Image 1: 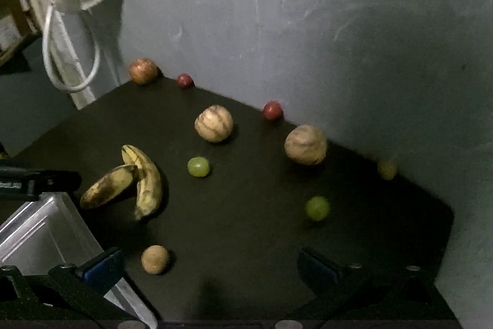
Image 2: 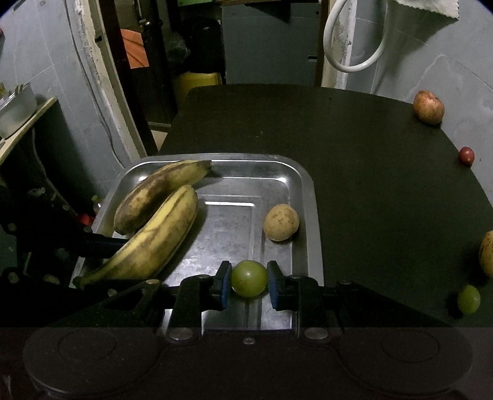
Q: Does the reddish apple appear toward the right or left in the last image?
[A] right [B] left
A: A
